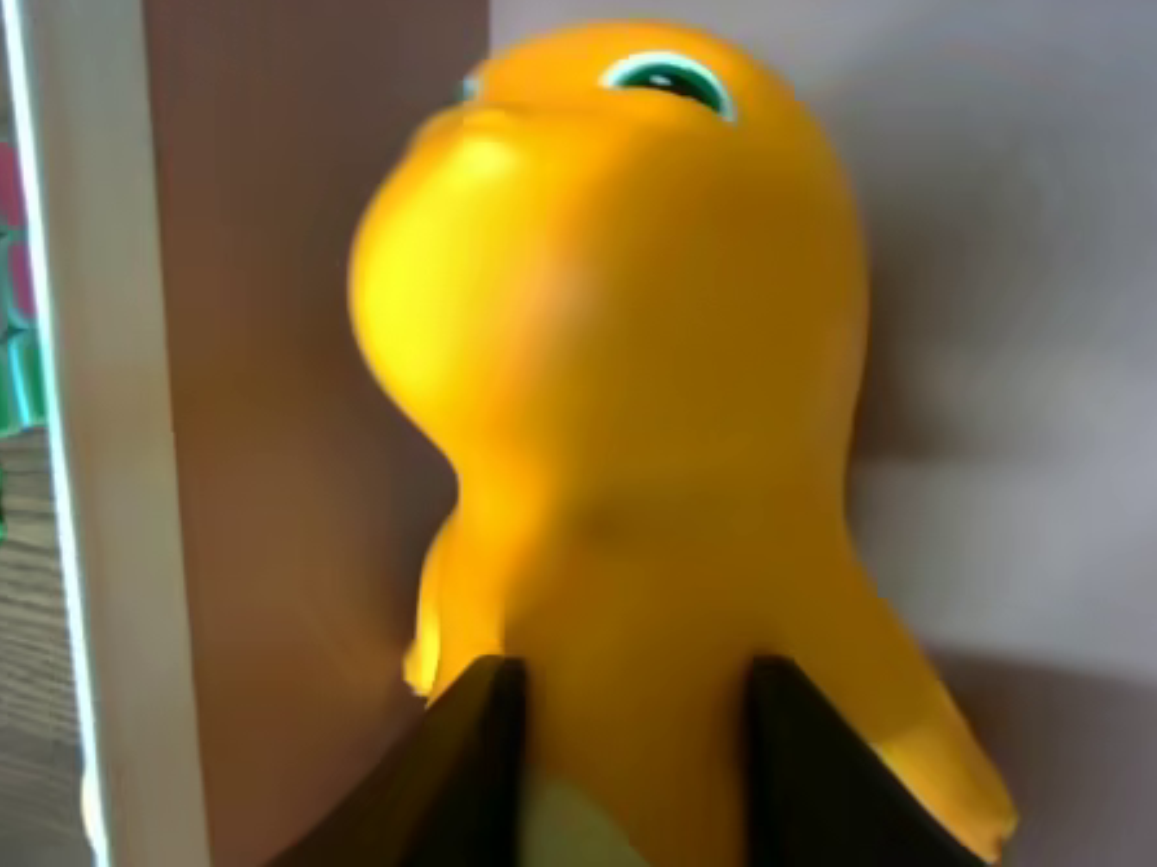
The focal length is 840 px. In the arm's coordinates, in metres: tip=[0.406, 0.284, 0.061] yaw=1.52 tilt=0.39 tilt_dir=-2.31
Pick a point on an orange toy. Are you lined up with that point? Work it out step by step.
Orange toy: pixel (609, 254)
Where the gripper would land: (619, 706)
Offset right in the picture ≈ 0.000 m
Offset up in the picture ≈ 0.050 m
Picture right, in the arm's axes = (cos(yaw), sin(yaw)) = (cos(1.52), sin(1.52)) = (0.051, 0.999)
Picture up, in the arm's axes = (-sin(yaw), cos(yaw)) = (-0.999, 0.051)
Move = offset right * picture right + offset up * picture up = 0.000 * (0.051, 0.999) + 0.050 * (-0.999, 0.051) = (-0.050, 0.003) m
Target = tip + move = (0.406, 0.284) + (-0.050, 0.003) = (0.356, 0.287) m
Length of the move = sqrt((-0.050)^2 + 0.003^2) = 0.050 m
Lined up (within 0.02 m)? 0.050 >= 0.02, so no
